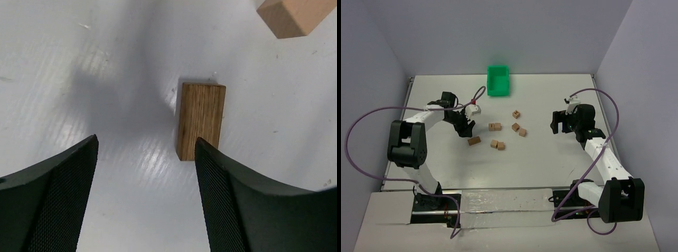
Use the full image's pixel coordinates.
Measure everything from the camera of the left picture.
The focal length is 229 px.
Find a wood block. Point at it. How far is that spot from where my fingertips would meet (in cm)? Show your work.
Where the fingertips would meet: at (144, 140), depth ≈ 14.9 cm
Wood block: at (200, 122), depth ≈ 17.0 cm
Ahead = object depth - fingertip depth = 17.0 - 14.9 = 2.1 cm
Right of the fingertips ≈ 4.0 cm
Down from the fingertips ≈ -1.2 cm
Distance = sqrt(ahead^2 + right^2 + down^2) = sqrt(2.1^2 + 4.0^2 + (-1.2)^2) = 4.7 cm
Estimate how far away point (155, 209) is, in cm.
19.9
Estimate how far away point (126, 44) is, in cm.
16.3
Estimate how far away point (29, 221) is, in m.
0.071
